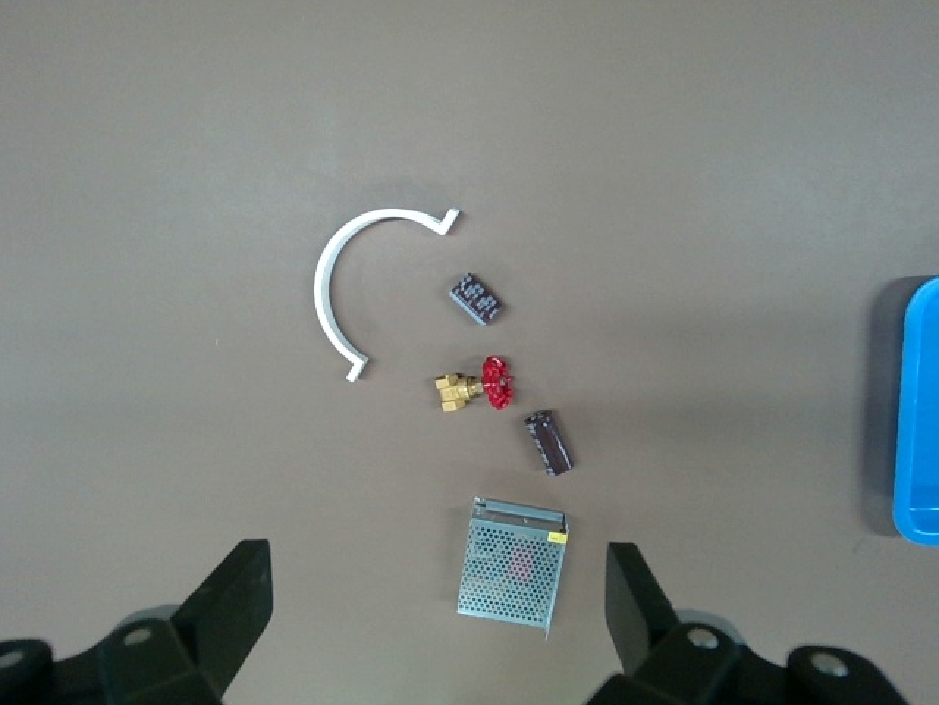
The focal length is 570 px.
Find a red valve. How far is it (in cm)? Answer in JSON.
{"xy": [496, 382], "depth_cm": 54.8}
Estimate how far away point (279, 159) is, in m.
0.563
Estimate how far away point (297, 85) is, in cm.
55.0
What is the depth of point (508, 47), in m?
0.530
